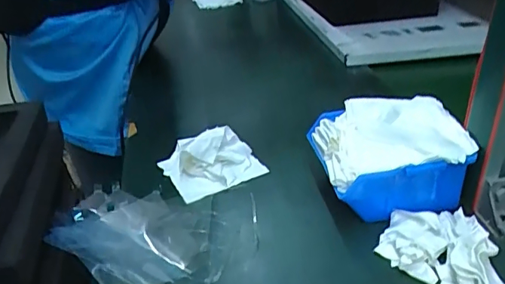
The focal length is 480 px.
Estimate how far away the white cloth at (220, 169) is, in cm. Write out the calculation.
Edges: (166, 176), (247, 144)
Physical span ≈ 10.3 cm
Apparent span = √((247 - 166)² + (176 - 144)²) = 87 px
Depth = focal length × physical span / apparent span = 480 × 10.3 / 87 = 56.8 cm
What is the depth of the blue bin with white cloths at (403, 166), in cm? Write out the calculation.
Edges: (312, 148), (479, 148)
Physical span ≈ 17.4 cm
Apparent span = 479 - 312 = 167 px
Depth = focal length × physical span / apparent span = 480 × 17.4 / 167 = 50.0 cm
